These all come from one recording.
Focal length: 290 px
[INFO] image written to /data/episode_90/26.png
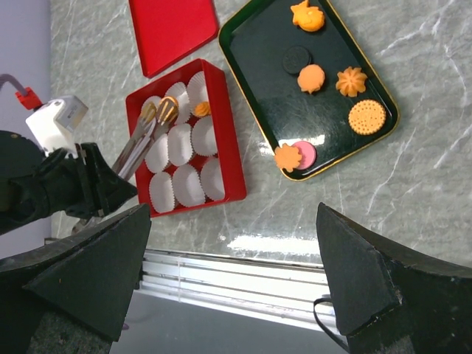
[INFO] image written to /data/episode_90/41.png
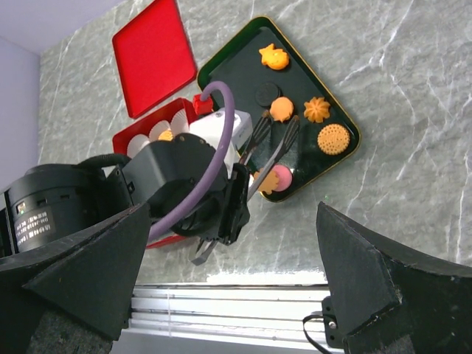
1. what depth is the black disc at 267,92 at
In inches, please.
20.4 inches
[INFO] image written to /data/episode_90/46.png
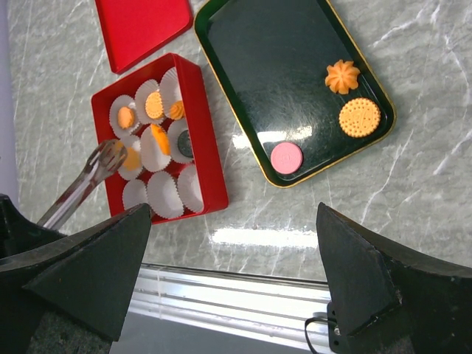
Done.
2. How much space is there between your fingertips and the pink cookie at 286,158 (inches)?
10.5 inches
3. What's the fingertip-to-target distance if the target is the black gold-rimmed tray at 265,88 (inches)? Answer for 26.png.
15.0 inches
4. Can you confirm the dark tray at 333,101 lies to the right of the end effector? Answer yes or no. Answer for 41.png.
yes
